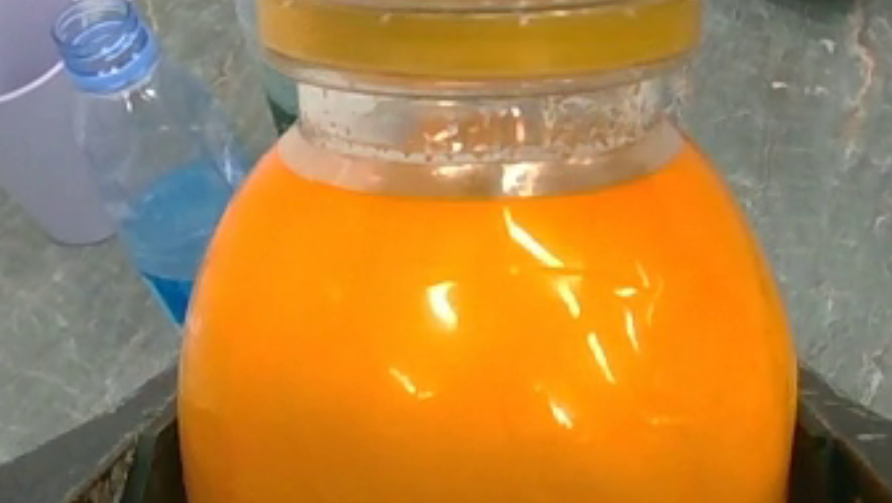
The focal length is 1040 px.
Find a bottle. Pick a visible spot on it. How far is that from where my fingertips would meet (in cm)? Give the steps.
Where the fingertips would meet: at (493, 350), depth ~ 14.9 cm
Bottle: at (485, 387), depth ~ 8.0 cm
Forward = object depth - fingertip depth = 8.0 - 14.9 = -6.9 cm
Right of the fingertips ~ 0.0 cm
Down from the fingertips ~ -0.6 cm
Straight-line distance = sqrt(forward**2 + right**2 + down**2) = sqrt((-6.9)**2 + 0.0**2 + (-0.6)**2) = 6.9 cm
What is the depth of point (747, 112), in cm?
59.9
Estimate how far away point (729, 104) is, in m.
0.604
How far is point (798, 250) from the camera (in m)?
0.540
